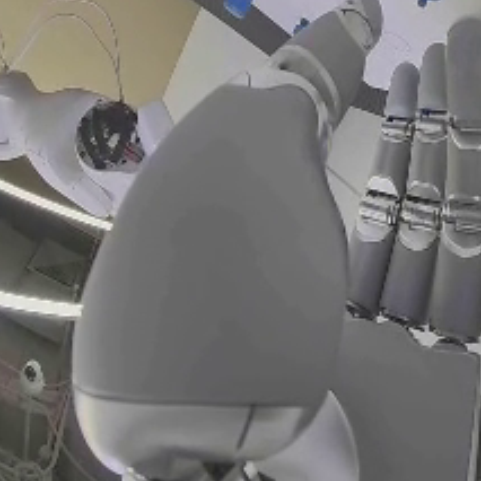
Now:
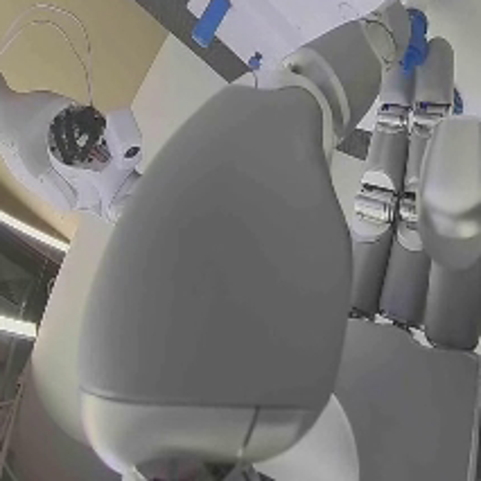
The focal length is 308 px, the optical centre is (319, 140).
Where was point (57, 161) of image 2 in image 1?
[88, 167]
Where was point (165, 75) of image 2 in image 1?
[198, 58]
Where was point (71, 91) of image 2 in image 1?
[99, 86]
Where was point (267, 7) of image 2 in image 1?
out of view
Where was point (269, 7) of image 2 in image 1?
out of view
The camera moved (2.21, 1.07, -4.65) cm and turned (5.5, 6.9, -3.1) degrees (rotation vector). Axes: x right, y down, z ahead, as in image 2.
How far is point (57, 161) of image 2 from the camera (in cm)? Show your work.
Match in image 1: (88, 167)
Lens distortion: too large to triangulate
Depth ≈ 27.3 cm
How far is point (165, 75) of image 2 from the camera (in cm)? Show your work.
Match in image 1: (198, 58)
Lens distortion: too large to triangulate
Depth ≈ 192.5 cm
